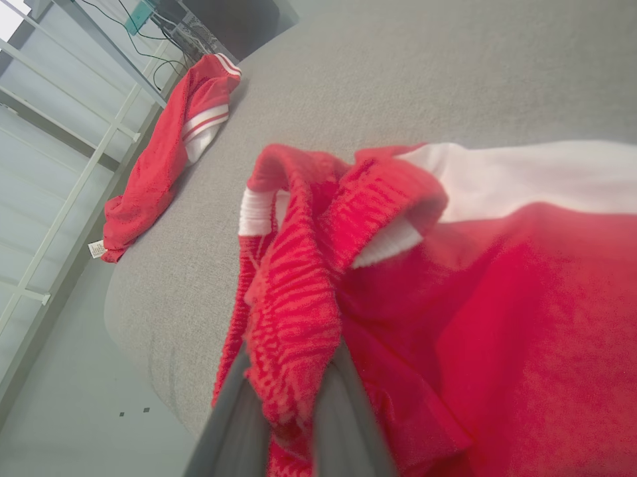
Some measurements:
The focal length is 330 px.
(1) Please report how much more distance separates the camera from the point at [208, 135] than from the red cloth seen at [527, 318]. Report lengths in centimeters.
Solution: 27.1 cm
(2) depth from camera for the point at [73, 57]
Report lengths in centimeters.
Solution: 201.4 cm
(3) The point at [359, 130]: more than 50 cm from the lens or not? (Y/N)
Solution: N
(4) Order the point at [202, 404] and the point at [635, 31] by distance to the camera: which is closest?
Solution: the point at [635, 31]
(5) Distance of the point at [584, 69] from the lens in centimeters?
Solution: 14.8 cm
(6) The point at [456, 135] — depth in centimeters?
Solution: 17.3 cm
